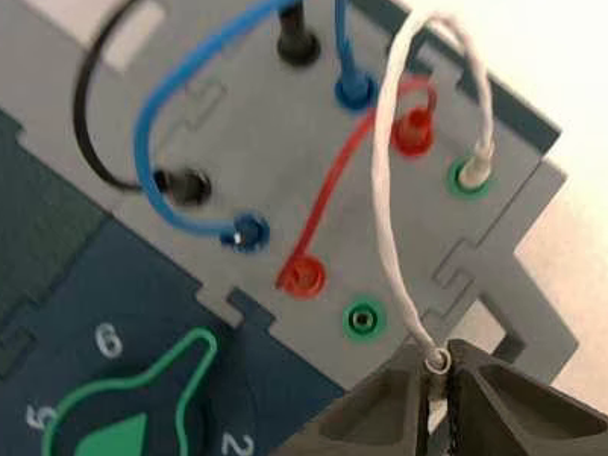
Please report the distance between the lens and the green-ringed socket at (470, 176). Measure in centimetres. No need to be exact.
20 centimetres.
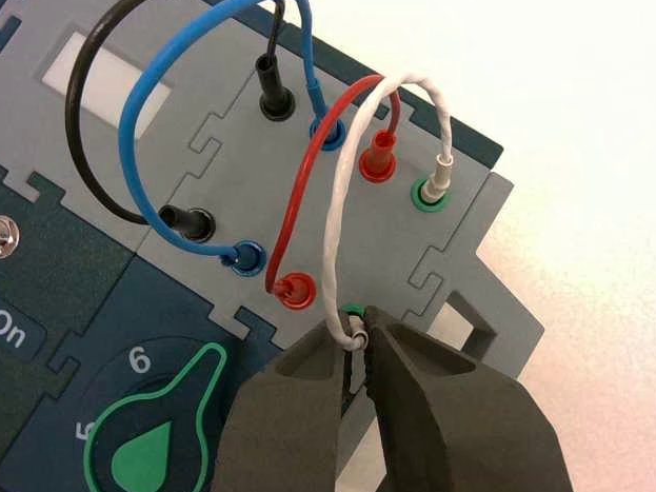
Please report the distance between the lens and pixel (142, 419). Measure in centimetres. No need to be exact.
15 centimetres.
